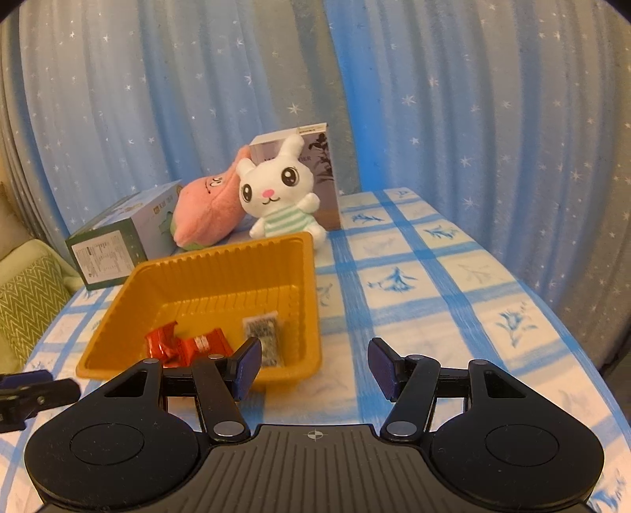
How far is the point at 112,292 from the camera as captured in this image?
488mm

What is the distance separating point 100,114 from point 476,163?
114.3cm

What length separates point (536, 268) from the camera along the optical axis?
72.8 cm

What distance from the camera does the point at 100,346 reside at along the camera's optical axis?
10.83 inches

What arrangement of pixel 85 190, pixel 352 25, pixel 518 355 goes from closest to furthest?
pixel 518 355 < pixel 352 25 < pixel 85 190

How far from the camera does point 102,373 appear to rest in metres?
0.229

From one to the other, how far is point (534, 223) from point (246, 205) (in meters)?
0.753

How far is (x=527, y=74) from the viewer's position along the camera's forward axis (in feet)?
1.385

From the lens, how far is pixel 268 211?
43.9 centimetres

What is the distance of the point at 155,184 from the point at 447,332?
2.834 ft

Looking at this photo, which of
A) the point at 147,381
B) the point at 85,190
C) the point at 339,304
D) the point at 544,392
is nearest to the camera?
the point at 147,381

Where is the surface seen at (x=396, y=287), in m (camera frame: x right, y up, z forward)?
(0.105, -0.019, 0.369)

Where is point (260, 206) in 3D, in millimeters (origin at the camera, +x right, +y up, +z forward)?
(-83, 101, 440)

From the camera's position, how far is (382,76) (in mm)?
562

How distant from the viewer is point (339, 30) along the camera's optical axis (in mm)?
516

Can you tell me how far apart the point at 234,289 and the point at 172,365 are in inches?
5.79

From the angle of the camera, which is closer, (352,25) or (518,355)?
(518,355)

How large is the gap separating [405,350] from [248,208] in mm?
319

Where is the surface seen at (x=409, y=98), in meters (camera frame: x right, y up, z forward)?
(0.219, 0.405, 0.574)

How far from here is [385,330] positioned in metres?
0.314

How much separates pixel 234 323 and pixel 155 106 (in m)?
0.736

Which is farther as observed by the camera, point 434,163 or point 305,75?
point 434,163
